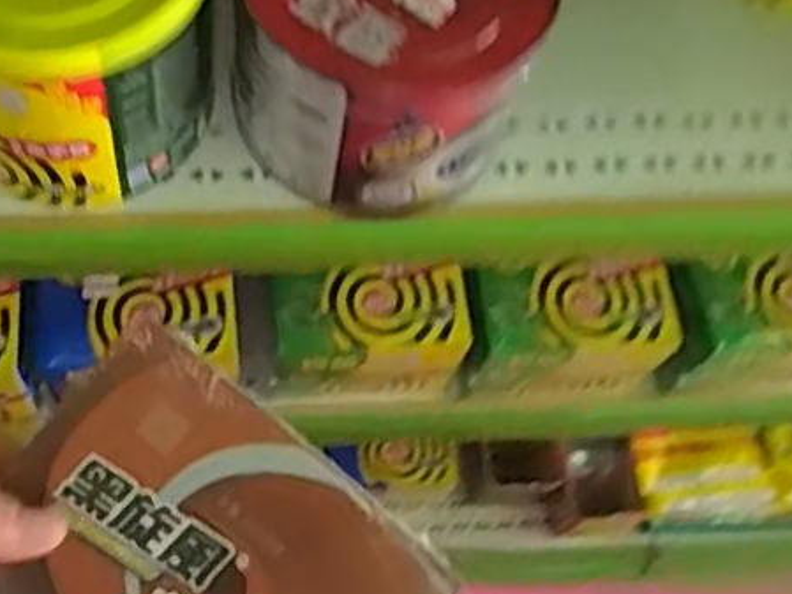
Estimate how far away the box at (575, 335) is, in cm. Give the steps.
Endpoints: (480, 331), (683, 322)
Physical size ~ 14.8 cm
Size in pixels = sqrt((683 - 480)**2 + (331 - 322)**2) = 203 px
Focal length ~ 1040 px
Depth = focal length * physical size / size in pixels = 1040 * 14.8 / 203 = 75.8 cm
